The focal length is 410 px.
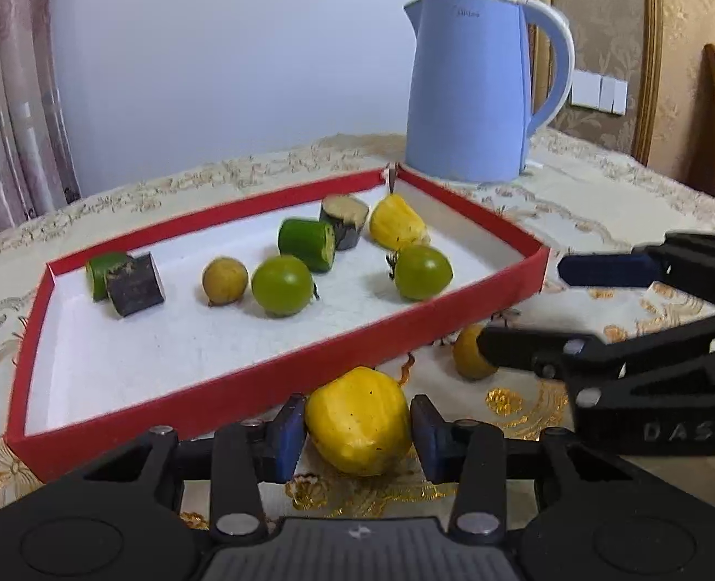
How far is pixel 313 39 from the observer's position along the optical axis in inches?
35.14

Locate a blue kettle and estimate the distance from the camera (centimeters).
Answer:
(477, 89), 40.1 centimeters

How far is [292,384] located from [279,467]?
81mm

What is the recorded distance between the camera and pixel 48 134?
30.95 inches

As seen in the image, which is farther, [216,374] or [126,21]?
[126,21]

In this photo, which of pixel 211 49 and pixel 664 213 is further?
pixel 211 49

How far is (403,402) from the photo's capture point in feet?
0.476

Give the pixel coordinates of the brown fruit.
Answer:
[469,352]

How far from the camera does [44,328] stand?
20.8 cm

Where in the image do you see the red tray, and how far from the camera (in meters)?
(264, 374), 0.164 meters

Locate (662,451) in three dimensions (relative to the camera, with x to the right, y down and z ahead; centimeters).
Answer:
(8.1, 4.2, 8.0)

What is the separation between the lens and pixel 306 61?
0.928m

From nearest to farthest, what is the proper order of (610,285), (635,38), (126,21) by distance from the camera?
(610,285)
(635,38)
(126,21)

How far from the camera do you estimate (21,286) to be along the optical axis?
28.2cm

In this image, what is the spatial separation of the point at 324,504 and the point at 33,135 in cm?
108.6

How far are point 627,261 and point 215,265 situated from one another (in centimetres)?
23.0

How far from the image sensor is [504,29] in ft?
1.195

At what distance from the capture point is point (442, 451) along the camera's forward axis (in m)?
0.097

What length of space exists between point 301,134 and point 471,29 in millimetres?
744

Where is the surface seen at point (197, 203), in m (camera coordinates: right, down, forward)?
(-0.168, -0.092, 0.401)
